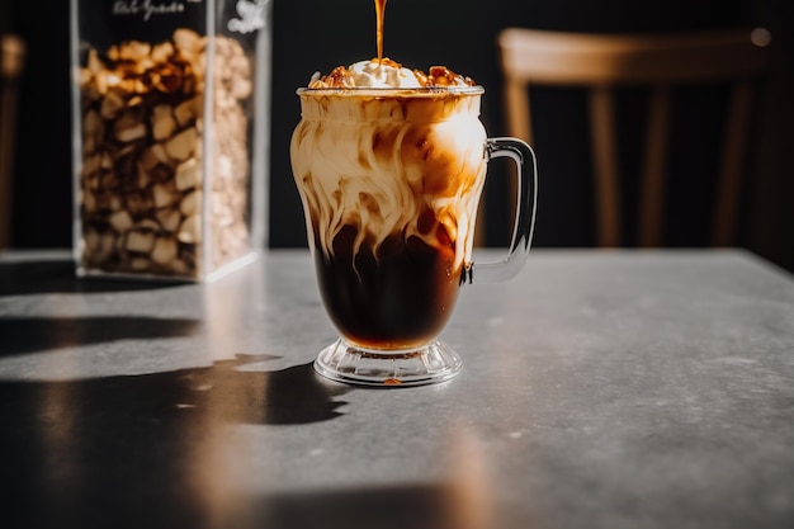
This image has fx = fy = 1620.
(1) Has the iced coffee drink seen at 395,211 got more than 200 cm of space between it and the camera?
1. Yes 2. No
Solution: 2.
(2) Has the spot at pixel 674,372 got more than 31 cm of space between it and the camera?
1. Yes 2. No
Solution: 1.
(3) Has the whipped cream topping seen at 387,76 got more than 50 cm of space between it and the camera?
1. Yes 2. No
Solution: 1.
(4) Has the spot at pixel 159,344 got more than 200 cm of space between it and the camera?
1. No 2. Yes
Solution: 1.
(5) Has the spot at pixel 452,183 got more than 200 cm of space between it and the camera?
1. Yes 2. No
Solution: 2.
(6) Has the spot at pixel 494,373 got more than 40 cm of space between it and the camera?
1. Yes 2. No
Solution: 1.
